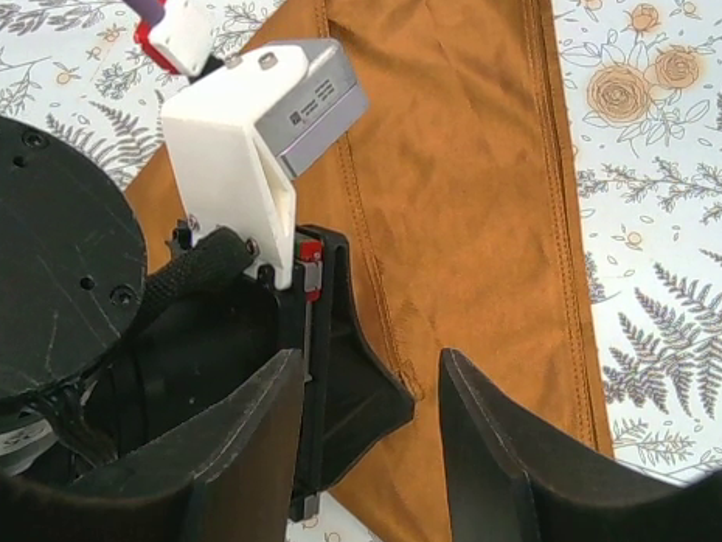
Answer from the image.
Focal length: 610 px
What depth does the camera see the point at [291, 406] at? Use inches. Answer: 5.1
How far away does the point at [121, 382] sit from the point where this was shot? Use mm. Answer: 169
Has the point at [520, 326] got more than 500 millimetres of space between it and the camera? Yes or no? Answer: No.
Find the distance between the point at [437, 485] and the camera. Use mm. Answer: 335
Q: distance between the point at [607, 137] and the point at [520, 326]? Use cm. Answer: 13.1
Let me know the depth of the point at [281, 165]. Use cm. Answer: 18.1
